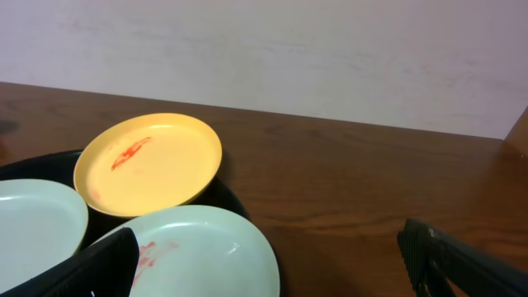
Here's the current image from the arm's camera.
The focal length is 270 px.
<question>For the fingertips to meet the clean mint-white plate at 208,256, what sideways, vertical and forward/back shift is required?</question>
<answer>2.0 inches to the left; 5.1 inches down; 4.6 inches forward.</answer>
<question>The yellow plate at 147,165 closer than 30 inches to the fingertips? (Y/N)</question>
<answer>Y.</answer>
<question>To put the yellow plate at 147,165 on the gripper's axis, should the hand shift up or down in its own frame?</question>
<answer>Down.</answer>
